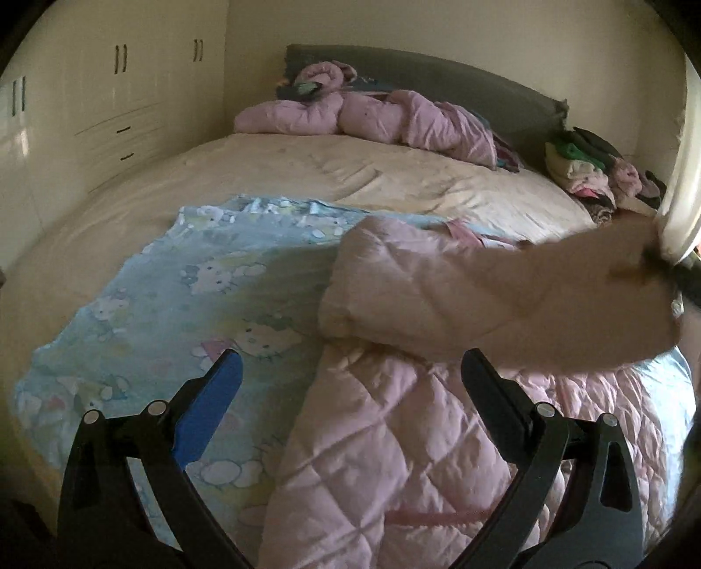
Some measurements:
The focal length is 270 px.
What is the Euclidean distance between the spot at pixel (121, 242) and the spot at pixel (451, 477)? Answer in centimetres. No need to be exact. About 66 centimetres.
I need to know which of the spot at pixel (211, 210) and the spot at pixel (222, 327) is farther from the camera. The spot at pixel (211, 210).
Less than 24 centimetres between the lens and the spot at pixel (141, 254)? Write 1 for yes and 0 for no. 0
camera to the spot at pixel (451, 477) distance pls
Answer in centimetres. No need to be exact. About 16 centimetres.
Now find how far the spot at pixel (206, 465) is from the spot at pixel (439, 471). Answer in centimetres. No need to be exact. About 20 centimetres.
